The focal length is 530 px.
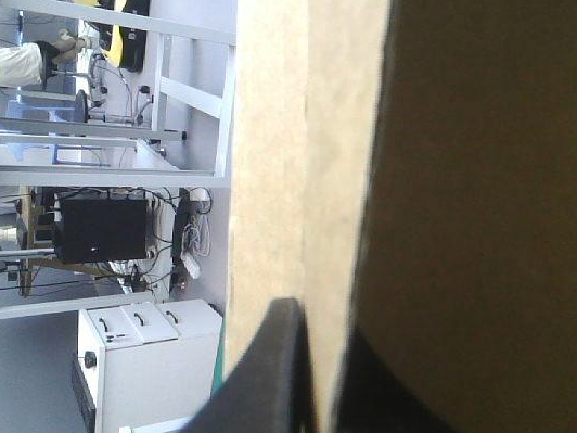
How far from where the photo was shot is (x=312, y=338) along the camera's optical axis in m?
0.099

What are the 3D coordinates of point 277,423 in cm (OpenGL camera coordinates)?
(-0.1, -2.7, -7.3)

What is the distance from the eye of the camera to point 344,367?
8.6 cm

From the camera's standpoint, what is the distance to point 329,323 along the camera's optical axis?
0.302 ft

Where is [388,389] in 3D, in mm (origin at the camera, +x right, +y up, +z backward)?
(15, -26, -81)

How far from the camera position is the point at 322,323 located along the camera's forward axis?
0.311ft

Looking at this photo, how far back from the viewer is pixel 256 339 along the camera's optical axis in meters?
0.098

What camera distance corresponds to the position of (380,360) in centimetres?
8.9

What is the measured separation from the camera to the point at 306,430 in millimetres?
89

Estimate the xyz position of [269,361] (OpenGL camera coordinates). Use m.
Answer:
(-0.003, -0.024, -0.090)

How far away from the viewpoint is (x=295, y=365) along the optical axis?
0.301 ft

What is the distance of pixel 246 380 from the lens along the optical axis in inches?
3.34
